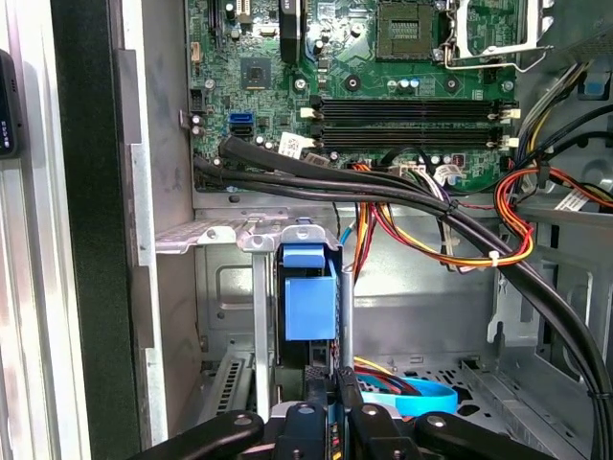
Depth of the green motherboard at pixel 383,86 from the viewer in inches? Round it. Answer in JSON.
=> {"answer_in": 11}
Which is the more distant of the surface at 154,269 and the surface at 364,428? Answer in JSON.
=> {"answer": "surface at 154,269"}
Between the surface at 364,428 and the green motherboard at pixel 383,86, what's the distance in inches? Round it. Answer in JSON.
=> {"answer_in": 10}
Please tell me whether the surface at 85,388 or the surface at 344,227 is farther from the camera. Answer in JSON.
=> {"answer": "surface at 344,227"}
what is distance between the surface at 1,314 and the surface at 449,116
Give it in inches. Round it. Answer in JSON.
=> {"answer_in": 16}
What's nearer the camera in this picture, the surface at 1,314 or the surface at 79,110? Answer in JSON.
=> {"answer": "surface at 79,110"}
